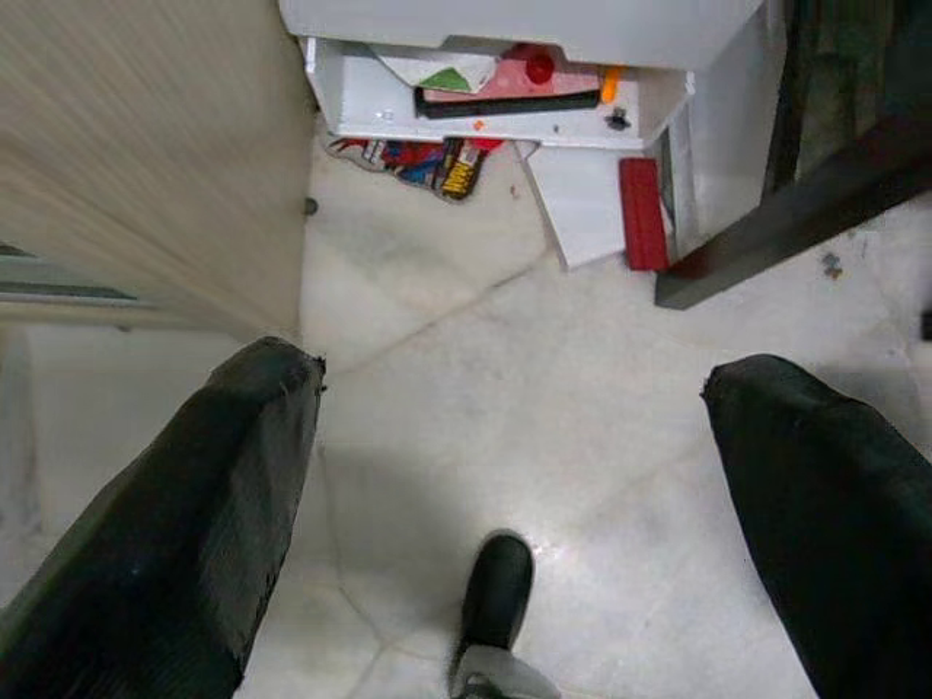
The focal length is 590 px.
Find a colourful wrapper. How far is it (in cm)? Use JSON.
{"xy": [430, 162], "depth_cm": 69.6}
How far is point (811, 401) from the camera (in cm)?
7.8
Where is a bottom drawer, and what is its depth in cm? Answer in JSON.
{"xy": [437, 128], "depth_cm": 65.9}
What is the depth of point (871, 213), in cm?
40.7
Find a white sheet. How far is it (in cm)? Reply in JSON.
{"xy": [581, 203], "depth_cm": 69.3}
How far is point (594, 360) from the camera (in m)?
0.70
